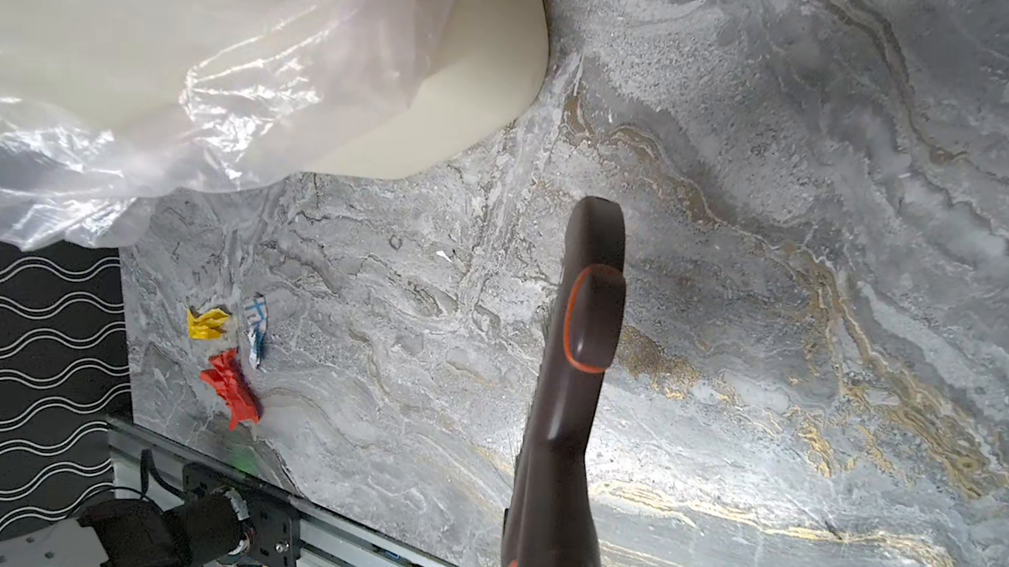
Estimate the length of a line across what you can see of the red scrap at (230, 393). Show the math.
Physical size ≈ 7.3 cm
Edges: (215, 355), (241, 422)
Size in the image = √((241 − 215)² + (422 − 355)²) = 72 px
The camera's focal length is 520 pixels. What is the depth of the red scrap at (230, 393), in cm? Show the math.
Depth = focal length × physical size / size in the image = 520 × 7.3 / 72 = 52.7 cm
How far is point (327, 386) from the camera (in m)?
0.48
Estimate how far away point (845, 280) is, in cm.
27.3
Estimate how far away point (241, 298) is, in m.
0.53
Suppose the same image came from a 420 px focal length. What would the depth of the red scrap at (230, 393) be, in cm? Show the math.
Depth = focal length × physical size / size in the image = 420 × 7.3 / 72 = 42.6 cm
